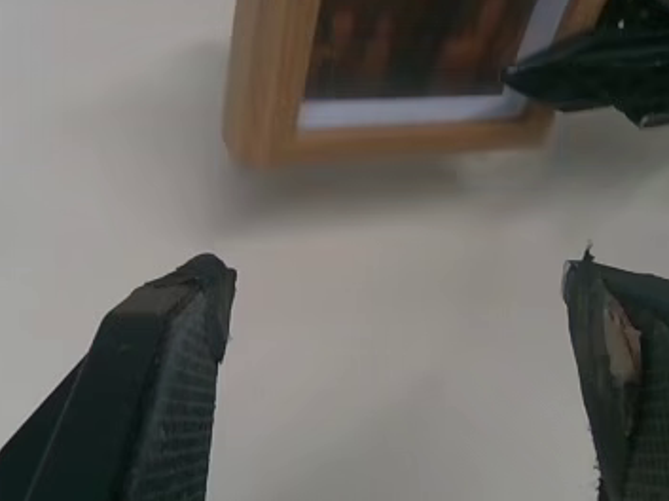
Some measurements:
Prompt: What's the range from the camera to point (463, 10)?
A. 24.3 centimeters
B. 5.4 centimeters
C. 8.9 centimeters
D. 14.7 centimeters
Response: A. 24.3 centimeters

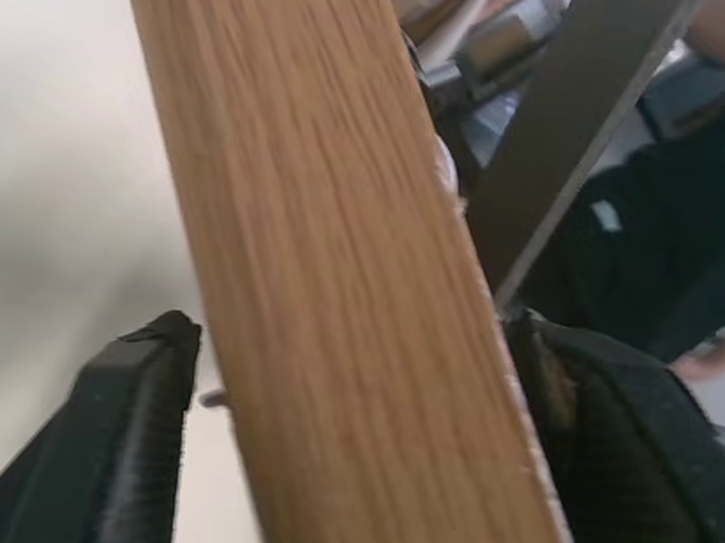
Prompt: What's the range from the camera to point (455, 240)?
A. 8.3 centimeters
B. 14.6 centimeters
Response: A. 8.3 centimeters

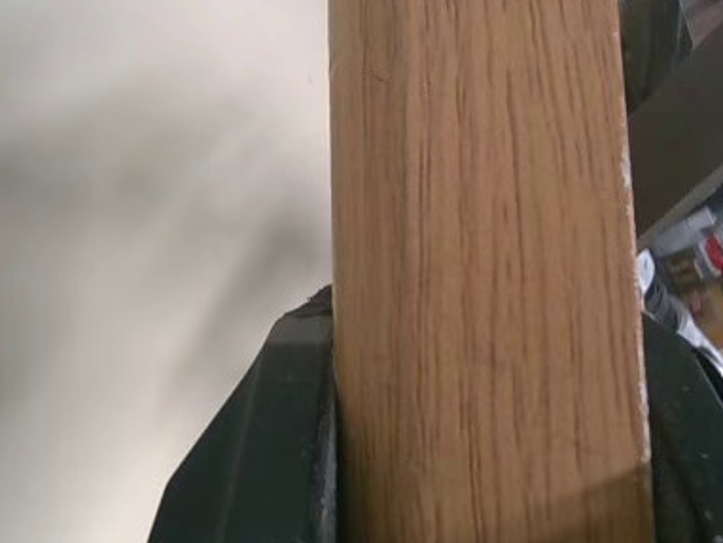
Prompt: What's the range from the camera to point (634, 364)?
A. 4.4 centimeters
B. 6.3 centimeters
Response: B. 6.3 centimeters

